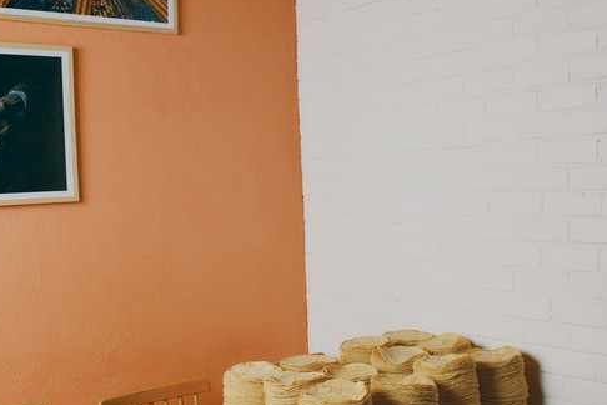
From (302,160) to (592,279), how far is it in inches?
66.1

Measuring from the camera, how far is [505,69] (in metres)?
3.00

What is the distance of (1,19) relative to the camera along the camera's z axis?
313 centimetres

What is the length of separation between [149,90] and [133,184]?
0.41 metres

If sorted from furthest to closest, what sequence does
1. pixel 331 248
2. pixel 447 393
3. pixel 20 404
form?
pixel 331 248, pixel 20 404, pixel 447 393

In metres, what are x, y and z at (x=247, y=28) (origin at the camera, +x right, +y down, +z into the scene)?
(-0.26, -0.81, 3.79)

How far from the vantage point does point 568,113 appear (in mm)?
2786

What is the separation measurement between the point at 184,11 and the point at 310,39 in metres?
0.64

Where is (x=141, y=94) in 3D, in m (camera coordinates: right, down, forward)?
(-0.69, -0.46, 3.46)

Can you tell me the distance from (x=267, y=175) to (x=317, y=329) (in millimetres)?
801

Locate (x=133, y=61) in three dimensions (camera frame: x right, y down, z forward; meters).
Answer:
(-0.72, -0.59, 3.43)

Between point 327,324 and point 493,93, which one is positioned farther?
point 327,324

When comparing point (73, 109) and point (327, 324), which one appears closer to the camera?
point (73, 109)

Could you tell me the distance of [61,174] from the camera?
3242 mm

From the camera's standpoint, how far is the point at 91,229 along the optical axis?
3.32 m

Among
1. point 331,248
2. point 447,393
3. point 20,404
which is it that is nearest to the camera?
point 447,393

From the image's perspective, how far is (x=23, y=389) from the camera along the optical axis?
316 cm

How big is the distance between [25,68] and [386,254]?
1.67 metres

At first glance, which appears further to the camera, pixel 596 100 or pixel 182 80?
pixel 182 80

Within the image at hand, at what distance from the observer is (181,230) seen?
356 cm

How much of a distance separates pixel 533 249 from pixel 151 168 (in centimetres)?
165

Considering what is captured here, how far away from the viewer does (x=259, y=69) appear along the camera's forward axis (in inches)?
151

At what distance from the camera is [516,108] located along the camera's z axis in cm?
296
